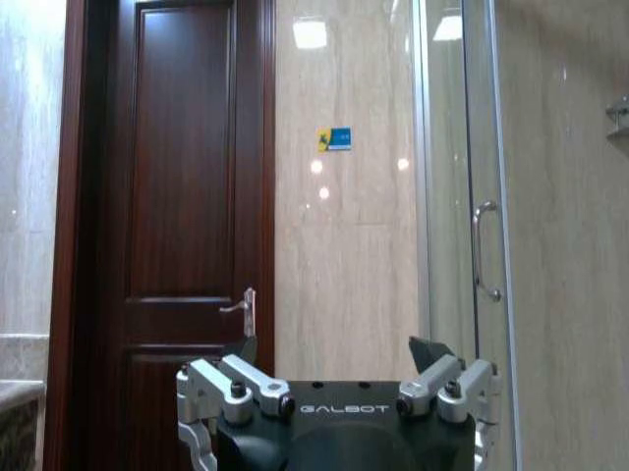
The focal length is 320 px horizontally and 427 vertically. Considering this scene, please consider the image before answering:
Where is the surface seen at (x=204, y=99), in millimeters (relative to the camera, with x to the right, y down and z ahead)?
(-480, -443, 1334)

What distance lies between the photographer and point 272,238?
114.6cm

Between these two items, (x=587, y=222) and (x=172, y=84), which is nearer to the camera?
(x=587, y=222)

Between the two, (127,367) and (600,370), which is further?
(127,367)

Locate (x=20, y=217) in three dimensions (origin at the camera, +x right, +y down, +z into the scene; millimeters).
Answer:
(-1189, -68, 1256)

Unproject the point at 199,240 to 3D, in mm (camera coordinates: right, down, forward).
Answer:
(-485, 1, 1283)

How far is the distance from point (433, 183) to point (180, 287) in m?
1.010

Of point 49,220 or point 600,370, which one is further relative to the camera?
point 49,220

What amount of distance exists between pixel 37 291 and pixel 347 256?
119.9cm

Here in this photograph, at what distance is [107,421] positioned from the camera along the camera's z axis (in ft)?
4.085

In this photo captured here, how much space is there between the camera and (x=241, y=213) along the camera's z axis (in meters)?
1.282

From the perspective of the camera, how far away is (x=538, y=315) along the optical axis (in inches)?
42.03

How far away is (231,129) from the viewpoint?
4.313ft

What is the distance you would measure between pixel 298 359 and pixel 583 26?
1.338 meters

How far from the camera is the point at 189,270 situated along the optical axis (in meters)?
1.275

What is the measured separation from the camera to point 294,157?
3.906 ft

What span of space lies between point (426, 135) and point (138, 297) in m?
1.206

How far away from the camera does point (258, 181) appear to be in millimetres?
1177

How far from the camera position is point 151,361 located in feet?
4.110

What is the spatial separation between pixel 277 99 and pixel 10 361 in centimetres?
124.7

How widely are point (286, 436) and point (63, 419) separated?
1446 millimetres
